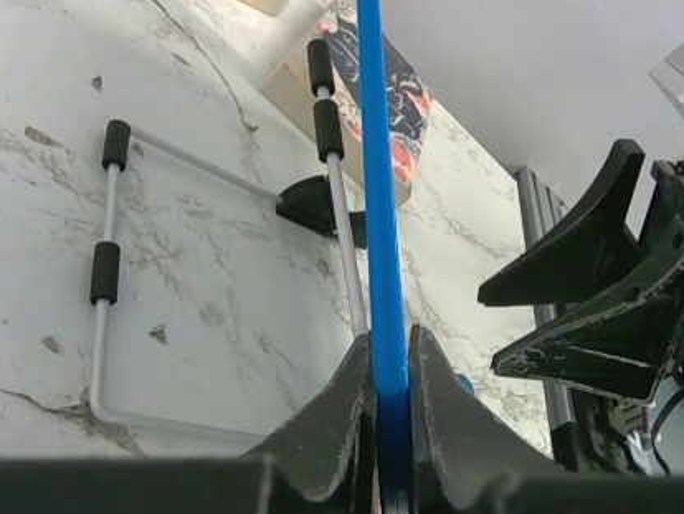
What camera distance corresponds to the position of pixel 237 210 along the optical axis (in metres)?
0.362

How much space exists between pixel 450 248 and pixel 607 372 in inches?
8.74

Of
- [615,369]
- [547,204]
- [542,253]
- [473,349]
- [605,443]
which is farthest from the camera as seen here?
[547,204]

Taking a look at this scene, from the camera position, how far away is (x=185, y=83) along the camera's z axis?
39.1cm

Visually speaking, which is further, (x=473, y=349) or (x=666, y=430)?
(x=666, y=430)

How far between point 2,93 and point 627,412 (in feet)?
1.662

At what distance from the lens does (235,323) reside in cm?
31.6

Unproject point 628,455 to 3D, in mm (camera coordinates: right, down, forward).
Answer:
(237, 164, 511)

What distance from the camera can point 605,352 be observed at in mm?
314

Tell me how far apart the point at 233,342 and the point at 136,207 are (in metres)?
0.078

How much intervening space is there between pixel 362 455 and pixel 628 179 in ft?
0.950

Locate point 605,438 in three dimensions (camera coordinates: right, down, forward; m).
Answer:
(0.217, 0.150, 0.514)

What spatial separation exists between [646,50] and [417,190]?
13.98 inches

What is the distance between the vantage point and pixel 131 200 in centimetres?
31.3

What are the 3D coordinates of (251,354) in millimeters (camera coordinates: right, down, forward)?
(-42, 46, 313)

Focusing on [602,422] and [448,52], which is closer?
[602,422]

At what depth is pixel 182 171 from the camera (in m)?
0.349

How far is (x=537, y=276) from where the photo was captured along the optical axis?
14.59 inches

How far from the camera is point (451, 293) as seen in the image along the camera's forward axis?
48.8 cm

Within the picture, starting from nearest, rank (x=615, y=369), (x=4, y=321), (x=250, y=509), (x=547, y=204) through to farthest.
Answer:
(x=250, y=509) → (x=4, y=321) → (x=615, y=369) → (x=547, y=204)

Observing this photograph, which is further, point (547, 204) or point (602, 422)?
point (547, 204)

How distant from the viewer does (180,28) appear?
421mm

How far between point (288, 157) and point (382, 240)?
0.314 metres
